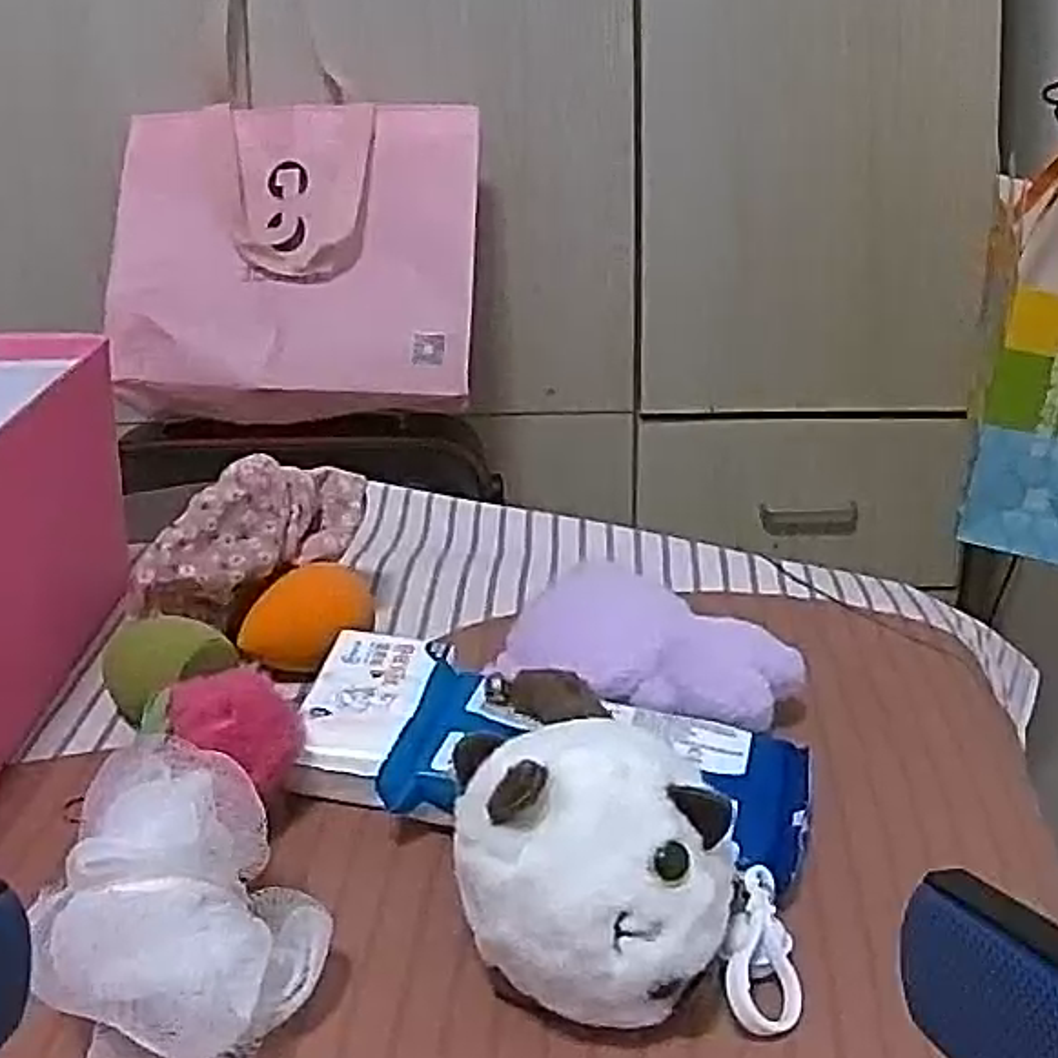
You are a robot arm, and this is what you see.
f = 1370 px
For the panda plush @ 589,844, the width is 7 centimetres.
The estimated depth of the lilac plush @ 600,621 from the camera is 47 centimetres.
